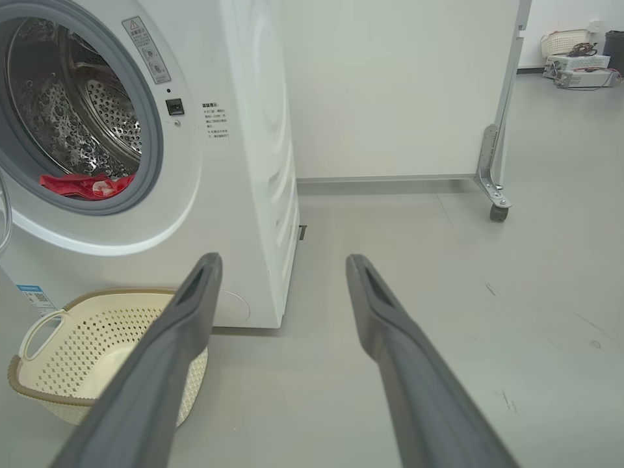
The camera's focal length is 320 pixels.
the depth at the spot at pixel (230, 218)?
489 millimeters

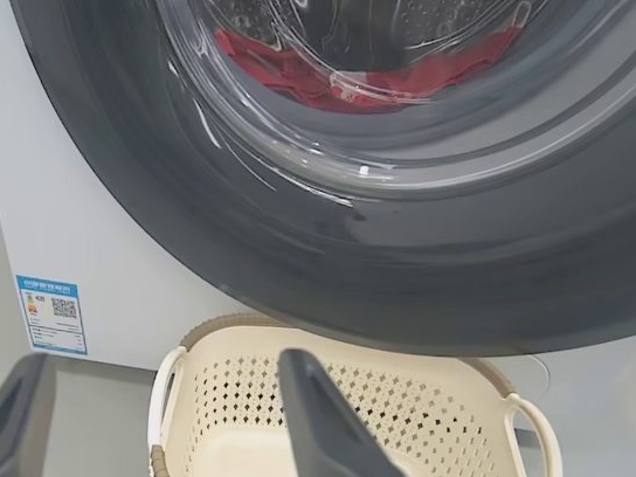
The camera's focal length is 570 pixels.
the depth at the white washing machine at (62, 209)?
468 millimeters

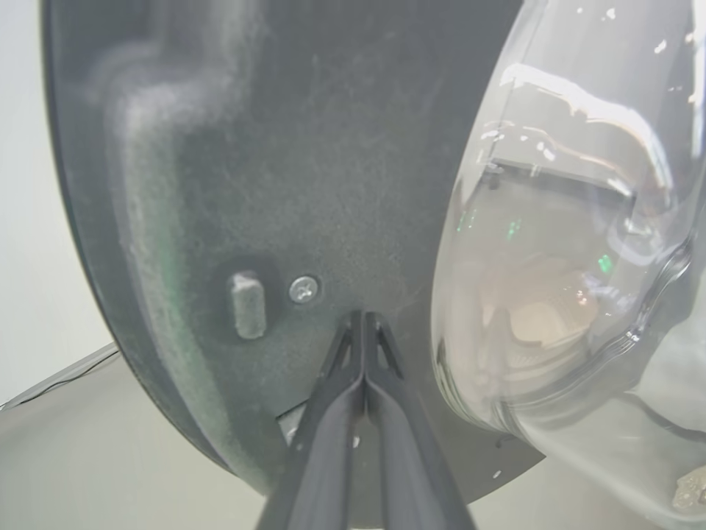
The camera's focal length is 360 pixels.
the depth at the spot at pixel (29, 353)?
591 millimeters

